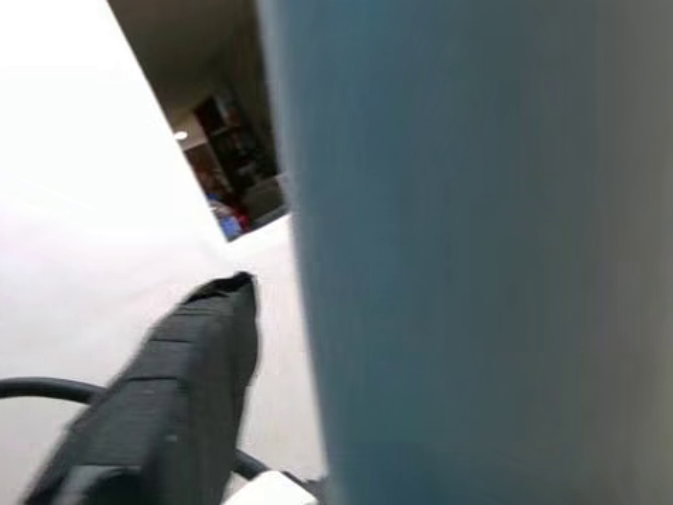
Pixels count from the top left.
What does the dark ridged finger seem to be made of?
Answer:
Black rubber or soft plastic
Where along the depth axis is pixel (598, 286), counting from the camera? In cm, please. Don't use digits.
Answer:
five centimetres
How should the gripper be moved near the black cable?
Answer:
Move slowly and keep clear of the cable so it doesn't snag.
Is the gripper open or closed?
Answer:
It's hard to tell, because only one dark finger is clearly visible and a large blurry blue-grey surface fills the right side.
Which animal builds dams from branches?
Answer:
The beaver
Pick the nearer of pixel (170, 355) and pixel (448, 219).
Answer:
pixel (448, 219)
